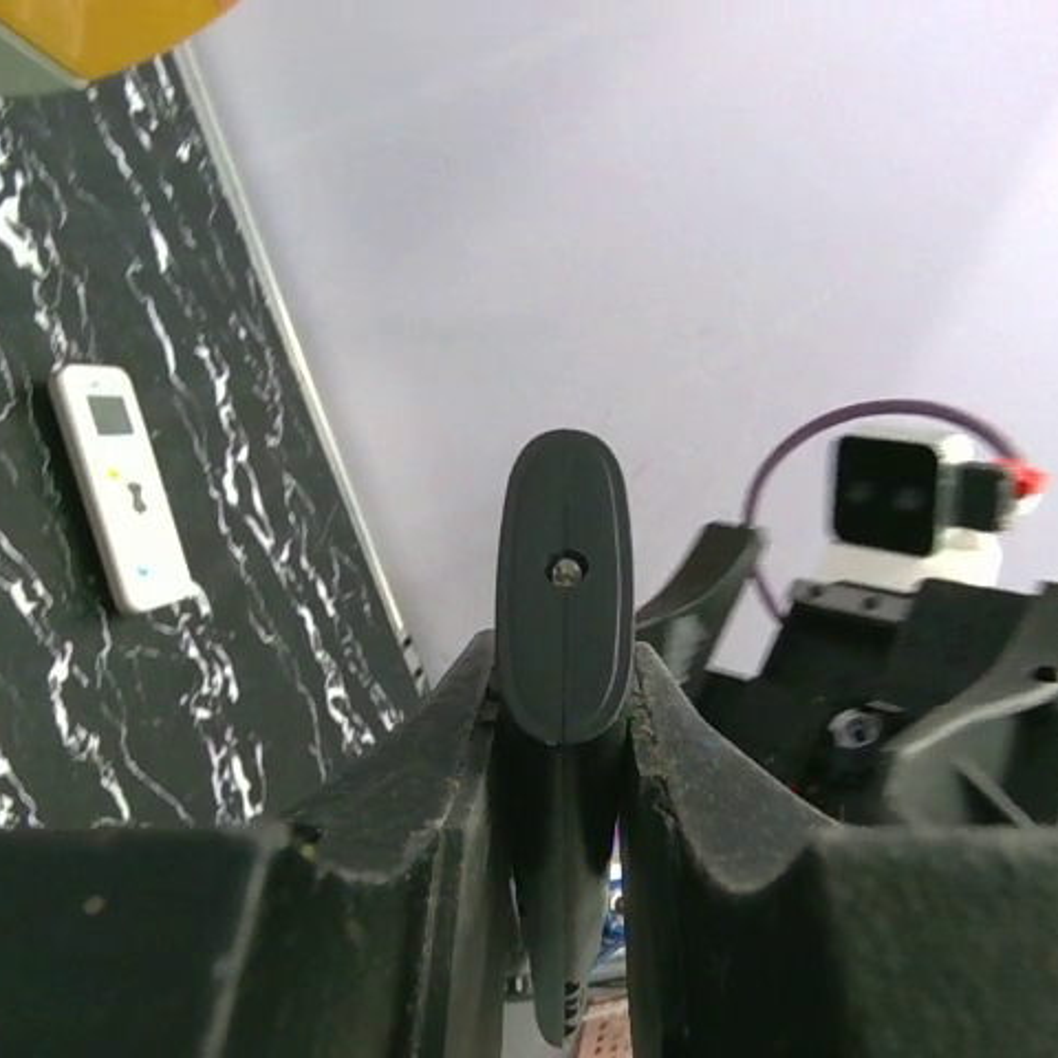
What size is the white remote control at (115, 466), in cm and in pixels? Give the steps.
True size ≈ 13.3 cm
Edges: (84, 364), (158, 607)
Size in the image = √((158 − 84)² + (607 − 364)²) = 254 px
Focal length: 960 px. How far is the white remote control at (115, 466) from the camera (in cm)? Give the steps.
Distance from the camera = focal length × true size ÷ size in the image = 960 × 13.3 ÷ 254 = 50.3 cm
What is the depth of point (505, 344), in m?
0.780
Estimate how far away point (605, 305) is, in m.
0.754
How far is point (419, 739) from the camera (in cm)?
10.0
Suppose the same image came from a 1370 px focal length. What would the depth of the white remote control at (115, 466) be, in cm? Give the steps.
Distance from the camera = focal length × true size ÷ size in the image = 1370 × 13.3 ÷ 254 = 71.7 cm
